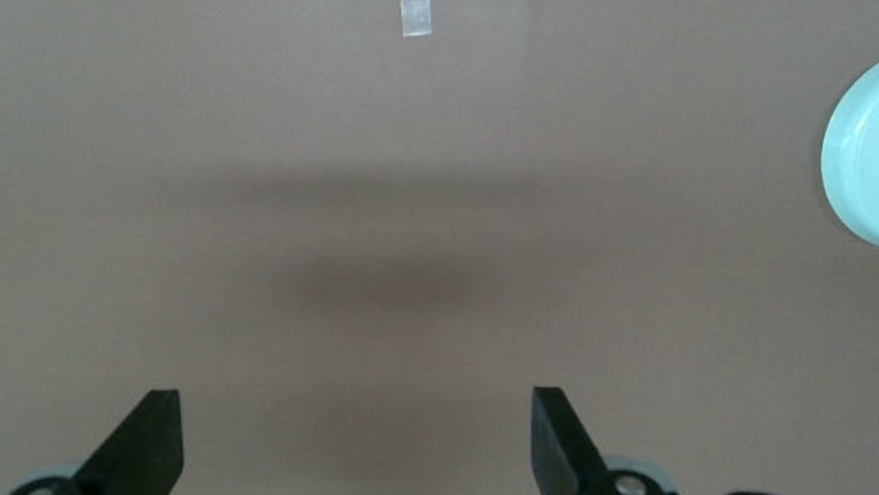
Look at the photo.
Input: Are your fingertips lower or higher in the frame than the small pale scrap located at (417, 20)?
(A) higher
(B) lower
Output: B
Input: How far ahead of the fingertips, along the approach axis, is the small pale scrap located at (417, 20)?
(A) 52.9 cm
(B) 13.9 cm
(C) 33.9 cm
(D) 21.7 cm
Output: C
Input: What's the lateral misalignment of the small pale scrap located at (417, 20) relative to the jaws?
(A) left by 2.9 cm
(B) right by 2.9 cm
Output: B
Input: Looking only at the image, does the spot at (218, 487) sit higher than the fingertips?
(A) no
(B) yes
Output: A
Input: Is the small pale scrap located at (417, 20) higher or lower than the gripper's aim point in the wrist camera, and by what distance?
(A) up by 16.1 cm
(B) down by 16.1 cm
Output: A
